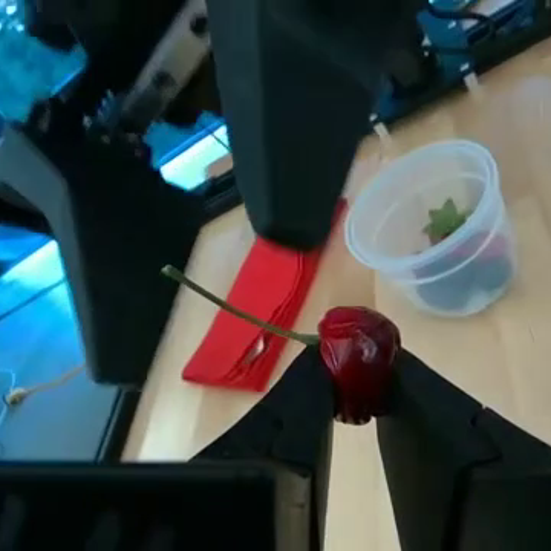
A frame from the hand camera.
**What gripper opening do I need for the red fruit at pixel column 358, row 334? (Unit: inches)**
0.5 in

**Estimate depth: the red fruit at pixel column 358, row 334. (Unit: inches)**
The red fruit at pixel column 358, row 334 sits about 3.7 in away.

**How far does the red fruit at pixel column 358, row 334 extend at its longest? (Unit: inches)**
I make the red fruit at pixel column 358, row 334 about 0.9 in.

